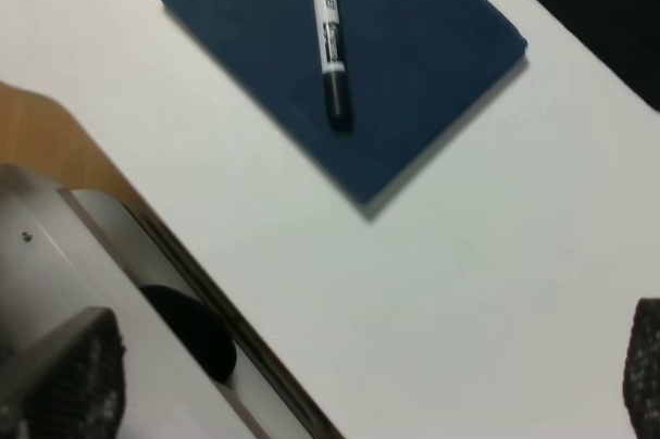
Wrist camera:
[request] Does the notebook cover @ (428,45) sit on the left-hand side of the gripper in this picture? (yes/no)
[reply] No.
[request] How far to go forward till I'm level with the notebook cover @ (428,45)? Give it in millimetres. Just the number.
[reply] 340
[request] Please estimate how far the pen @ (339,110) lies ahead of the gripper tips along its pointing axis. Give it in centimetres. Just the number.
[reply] 30.9
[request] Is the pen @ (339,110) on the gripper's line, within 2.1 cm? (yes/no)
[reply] No.
